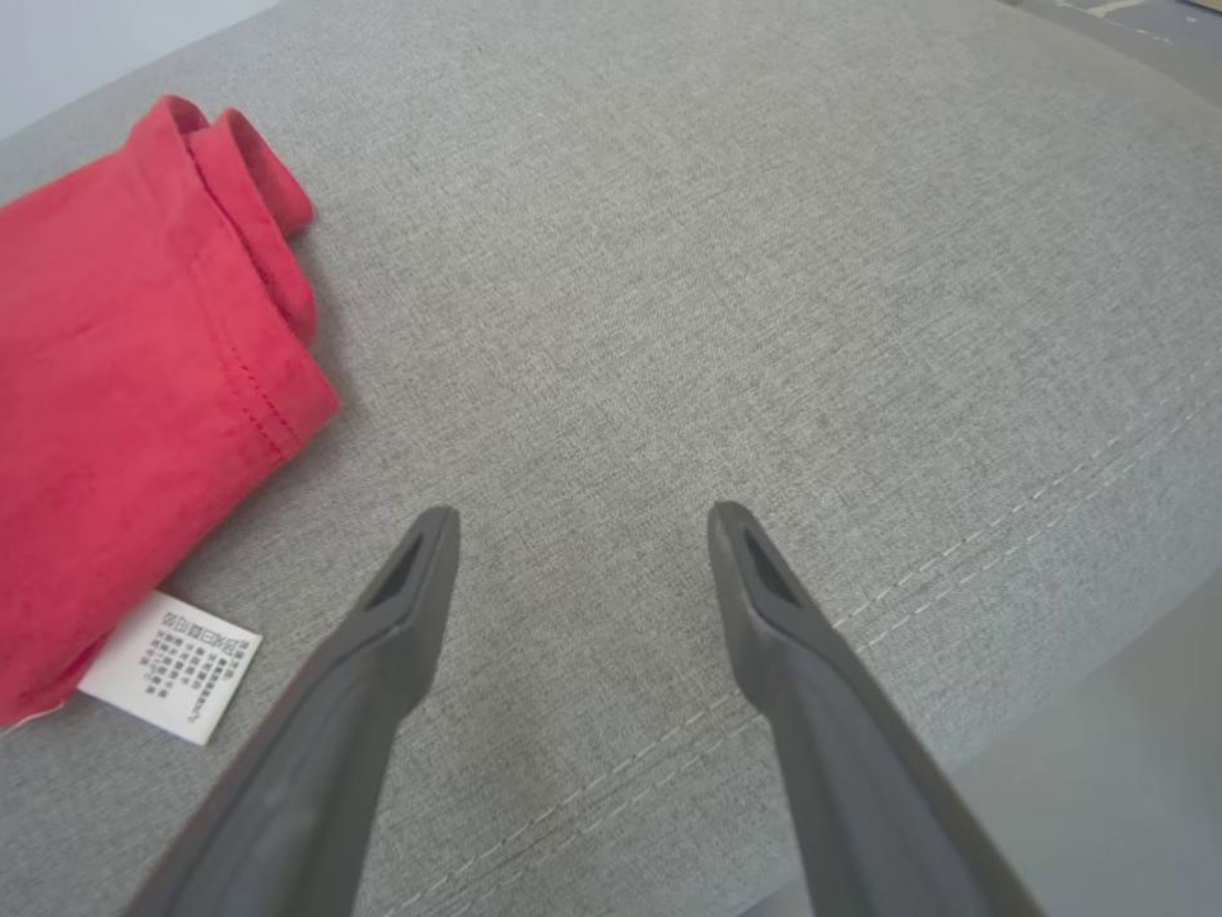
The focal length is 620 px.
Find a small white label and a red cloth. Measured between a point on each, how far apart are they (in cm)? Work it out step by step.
Small white label: at (172, 664), depth ≈ 13.7 cm
Red cloth: at (59, 390), depth ≈ 14.0 cm
Gap across the image ≈ 6.8 cm
Depth gap = 14.0 - 13.7 = 0.3 cm
Total distance = sqrt(gap across the image^2 + depth gap^2) = sqrt(6.8^2 + 0.3^2) = 6.8 cm
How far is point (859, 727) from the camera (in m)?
0.068
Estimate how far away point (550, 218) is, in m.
0.184
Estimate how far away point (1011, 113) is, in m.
0.184
